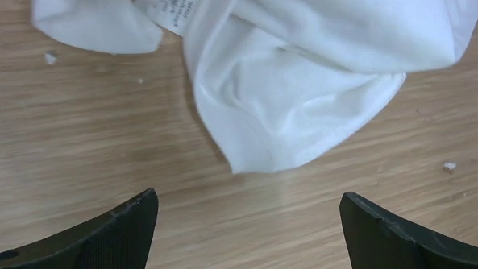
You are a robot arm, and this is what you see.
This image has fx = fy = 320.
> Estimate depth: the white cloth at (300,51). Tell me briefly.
The white cloth sits 18.8 centimetres from the camera.
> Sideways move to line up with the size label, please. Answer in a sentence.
To line the gripper up with the size label, it needs to move 4.5 centimetres left.
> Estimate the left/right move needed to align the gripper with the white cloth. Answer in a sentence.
I need to move sideways to line up with the white cloth, and the move is 2.9 centimetres right.
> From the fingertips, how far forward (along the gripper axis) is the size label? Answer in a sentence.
Along where the gripper points, the separation between its tips and the size label is 9.8 centimetres.
